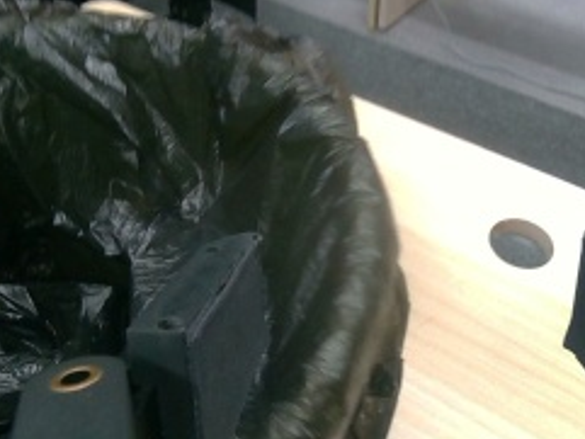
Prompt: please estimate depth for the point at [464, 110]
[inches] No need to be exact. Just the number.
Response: 59

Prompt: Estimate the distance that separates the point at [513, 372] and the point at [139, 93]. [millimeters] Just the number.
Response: 266

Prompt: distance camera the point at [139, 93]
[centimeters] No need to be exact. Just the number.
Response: 23

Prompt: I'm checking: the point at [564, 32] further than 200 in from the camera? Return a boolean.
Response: false

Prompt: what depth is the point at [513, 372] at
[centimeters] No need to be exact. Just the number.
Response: 32

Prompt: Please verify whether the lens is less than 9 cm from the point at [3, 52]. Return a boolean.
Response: false

